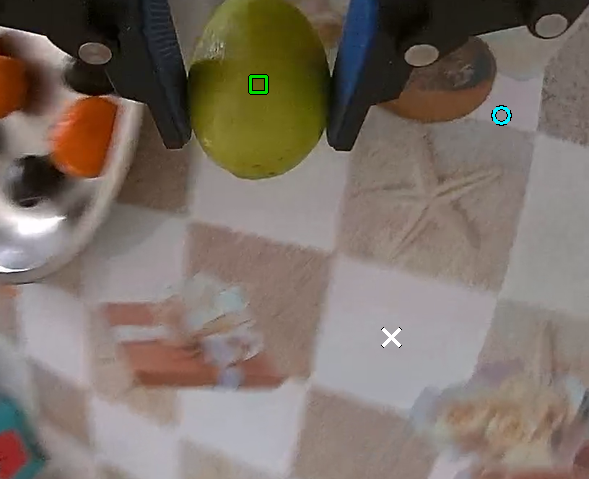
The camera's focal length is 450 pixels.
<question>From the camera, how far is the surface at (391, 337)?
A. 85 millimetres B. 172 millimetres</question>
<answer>B</answer>
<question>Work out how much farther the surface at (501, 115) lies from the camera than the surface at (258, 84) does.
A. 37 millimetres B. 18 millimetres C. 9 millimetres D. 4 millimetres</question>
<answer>A</answer>
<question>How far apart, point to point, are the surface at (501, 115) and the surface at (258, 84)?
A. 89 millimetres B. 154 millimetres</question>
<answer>A</answer>
